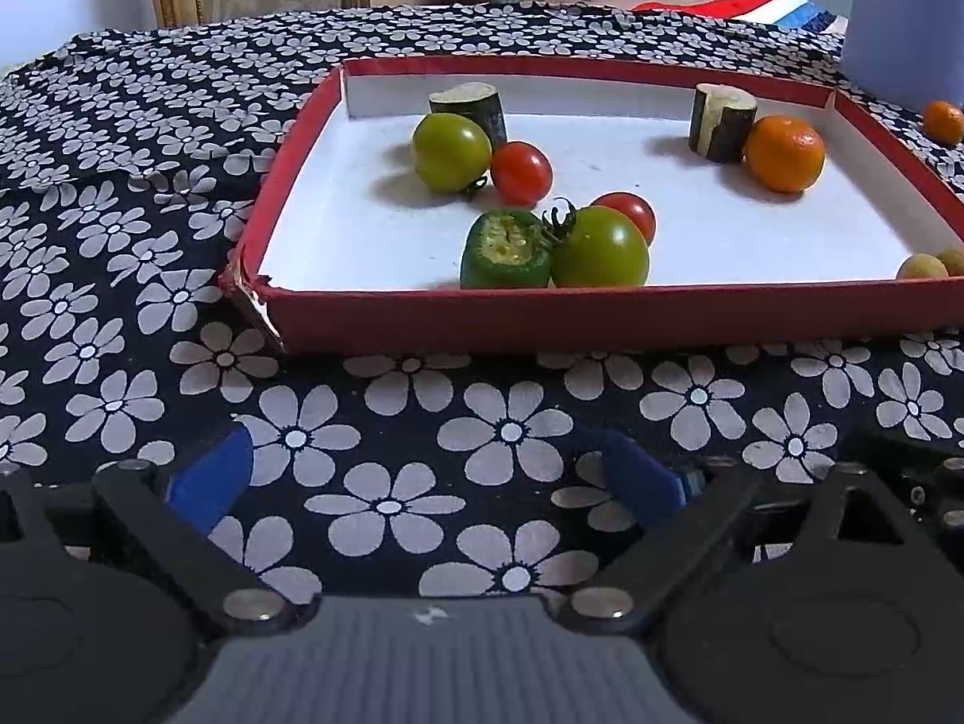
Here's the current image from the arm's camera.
**Which direction, right or left, gets the green tomato at (450, 146) over to the large orange mandarin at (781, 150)?**
Right.

**which way does the green fruit at (918, 265) need to move to get to the green tomato at (450, 146)? left or right?**
Left.

**The green fruit at (918, 265) won't move. To reach it, does the large orange mandarin go up or down in the image?**
Down.

**Is the green tomato at (450, 146) narrow enough to fit between fingers with a 8 cm opening? (Y/N)**
Y.

**Looking from the green fruit at (918, 265) in the image, is the green tomato at (450, 146) up or down?**
Up.

